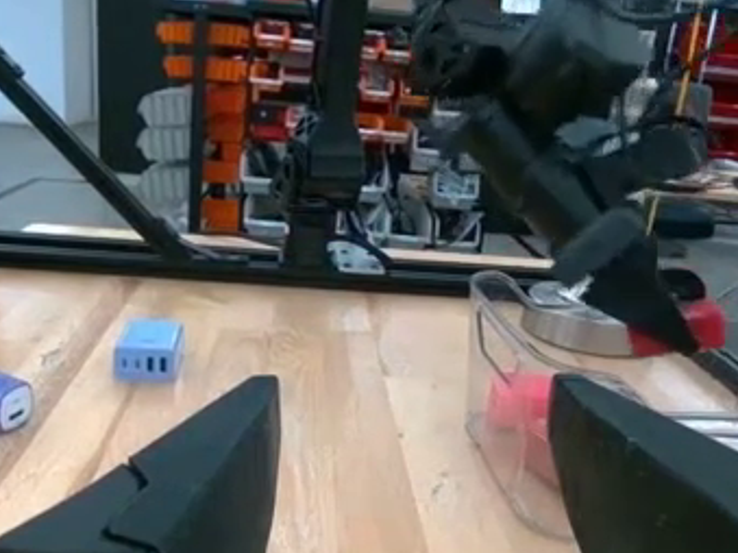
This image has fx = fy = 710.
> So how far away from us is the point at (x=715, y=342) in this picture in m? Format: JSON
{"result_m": 0.44}
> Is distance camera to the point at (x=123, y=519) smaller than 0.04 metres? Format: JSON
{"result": false}
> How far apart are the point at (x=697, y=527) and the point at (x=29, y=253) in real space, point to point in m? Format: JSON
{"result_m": 0.76}
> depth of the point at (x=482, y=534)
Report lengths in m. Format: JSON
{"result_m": 0.39}
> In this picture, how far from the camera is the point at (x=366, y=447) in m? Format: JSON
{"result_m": 0.46}
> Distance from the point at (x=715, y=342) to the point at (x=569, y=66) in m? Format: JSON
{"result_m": 0.19}
